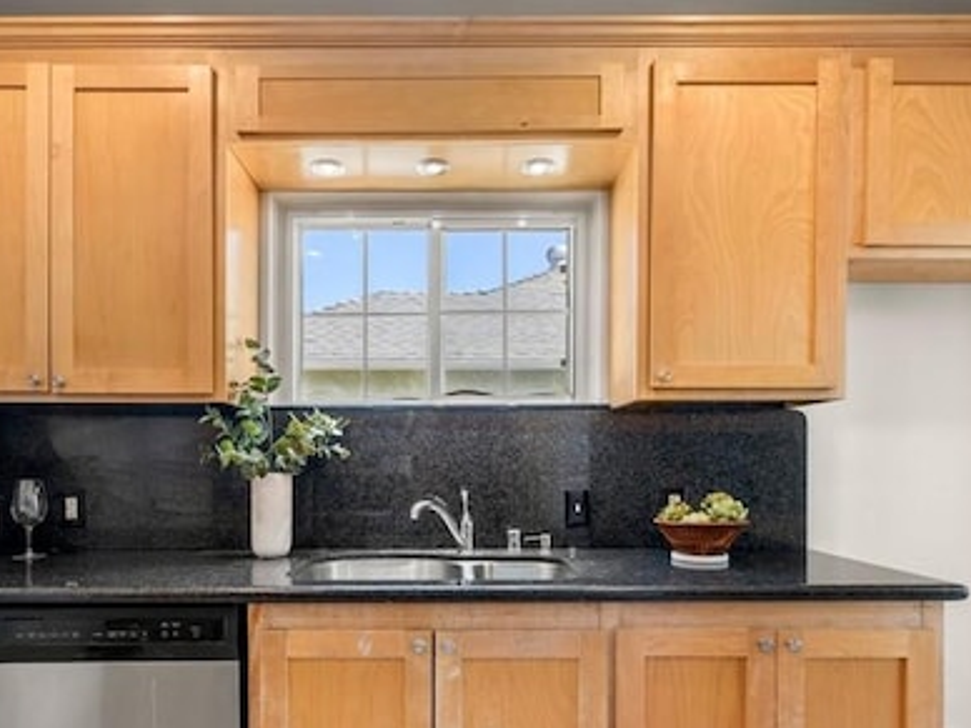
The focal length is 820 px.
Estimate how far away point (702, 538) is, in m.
2.21
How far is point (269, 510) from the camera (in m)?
2.49
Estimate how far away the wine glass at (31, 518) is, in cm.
240.2
